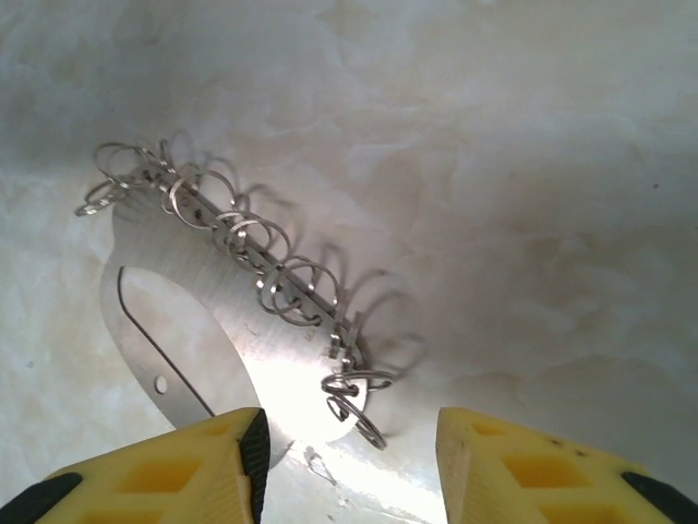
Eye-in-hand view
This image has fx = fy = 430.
- Pixel <241, 254> and pixel <470, 70>: which is further from the camera?
- Pixel <241, 254>
- What is the depth value of pixel <466, 401>?
- About 12.7 centimetres
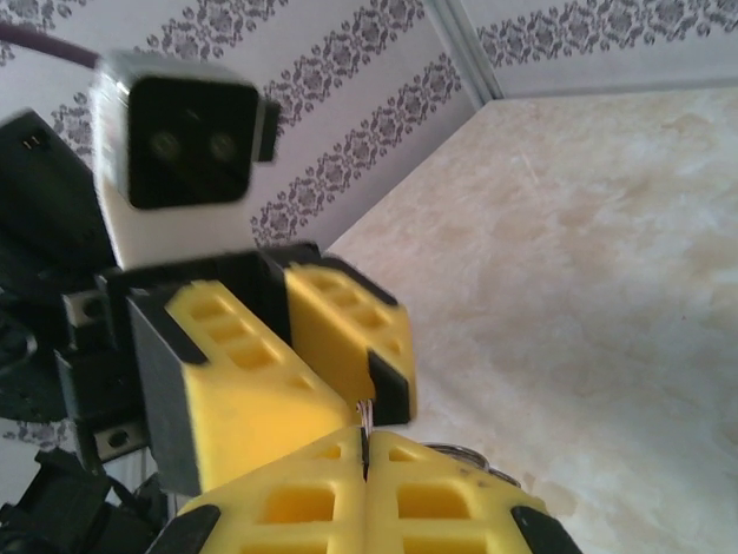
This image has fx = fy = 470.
- Pixel <634, 125> and pixel <202, 127>: which is further from the camera?
- Pixel <634, 125>
- What is the depth value of pixel <601, 127>?
- About 54.0 centimetres
